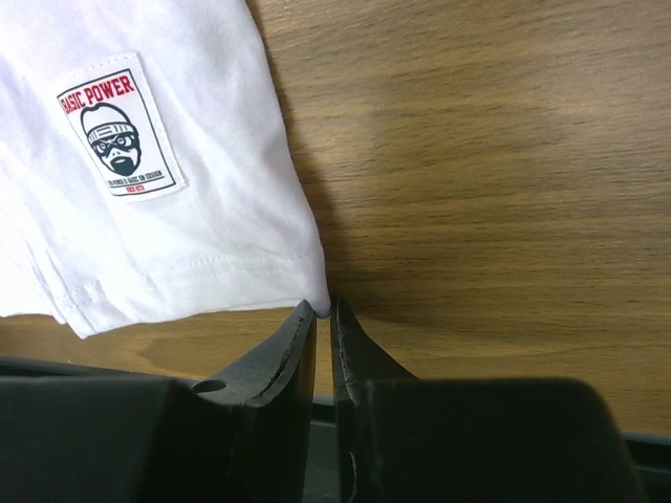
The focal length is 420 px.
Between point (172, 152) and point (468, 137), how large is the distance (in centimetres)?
8.6

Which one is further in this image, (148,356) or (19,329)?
(19,329)

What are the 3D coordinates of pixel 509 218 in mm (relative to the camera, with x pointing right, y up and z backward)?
(48, 10, -116)

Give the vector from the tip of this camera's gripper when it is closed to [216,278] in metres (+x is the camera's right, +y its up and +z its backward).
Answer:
(-0.039, 0.011, -0.001)

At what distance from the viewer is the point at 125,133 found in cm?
12.5

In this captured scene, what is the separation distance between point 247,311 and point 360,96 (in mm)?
96

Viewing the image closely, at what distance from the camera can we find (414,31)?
98 millimetres

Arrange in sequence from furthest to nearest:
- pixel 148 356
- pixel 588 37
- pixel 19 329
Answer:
pixel 19 329 > pixel 148 356 > pixel 588 37

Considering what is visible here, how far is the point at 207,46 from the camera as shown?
108 millimetres

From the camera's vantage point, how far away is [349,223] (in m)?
0.13

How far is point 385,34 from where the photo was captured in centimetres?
10.0

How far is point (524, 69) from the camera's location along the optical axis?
95 mm

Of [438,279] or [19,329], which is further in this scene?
[19,329]

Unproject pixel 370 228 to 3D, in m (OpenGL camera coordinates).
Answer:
(0.010, 0.008, -0.131)

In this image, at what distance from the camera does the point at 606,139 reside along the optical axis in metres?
0.10

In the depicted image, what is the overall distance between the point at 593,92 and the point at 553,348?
0.264ft

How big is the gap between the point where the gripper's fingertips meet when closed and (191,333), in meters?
0.07

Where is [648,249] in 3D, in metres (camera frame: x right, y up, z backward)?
(0.083, 0.001, -0.109)

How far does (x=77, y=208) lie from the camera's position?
0.496 ft

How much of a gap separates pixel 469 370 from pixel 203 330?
11.3cm

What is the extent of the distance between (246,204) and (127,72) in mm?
49

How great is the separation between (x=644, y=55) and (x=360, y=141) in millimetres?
67

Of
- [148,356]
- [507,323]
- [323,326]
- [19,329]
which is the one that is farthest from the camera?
[19,329]

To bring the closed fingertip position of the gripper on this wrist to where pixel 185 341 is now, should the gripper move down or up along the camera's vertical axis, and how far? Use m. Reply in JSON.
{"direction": "down", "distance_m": 0.021}

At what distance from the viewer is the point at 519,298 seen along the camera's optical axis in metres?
0.13

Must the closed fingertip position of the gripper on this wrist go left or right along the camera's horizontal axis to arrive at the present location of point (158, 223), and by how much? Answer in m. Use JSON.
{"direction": "left", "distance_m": 0.056}

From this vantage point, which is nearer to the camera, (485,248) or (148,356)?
(485,248)
